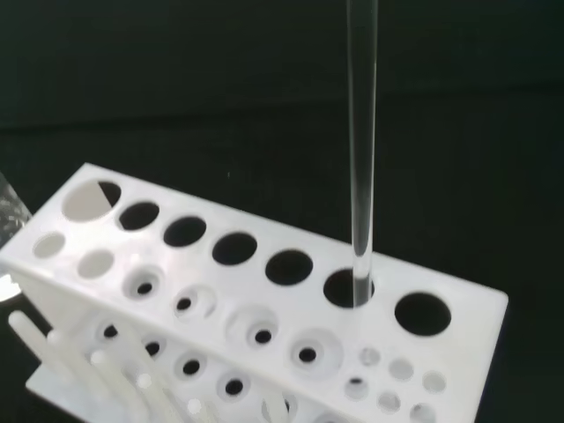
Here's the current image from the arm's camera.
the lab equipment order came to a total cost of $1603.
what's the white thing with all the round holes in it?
a test tube rack
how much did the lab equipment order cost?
$1603
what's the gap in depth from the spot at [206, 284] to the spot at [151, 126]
0.224 m.
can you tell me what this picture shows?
a clear, thin tube or rod is upright at one of the holes of a white plastic test tube rack, against a dark background.
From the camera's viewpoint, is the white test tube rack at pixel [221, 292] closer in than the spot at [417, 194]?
Yes.
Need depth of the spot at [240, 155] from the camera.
0.423 m.
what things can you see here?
a white rack with holes and pegs, a clear glass tube or rod, and a dark background.
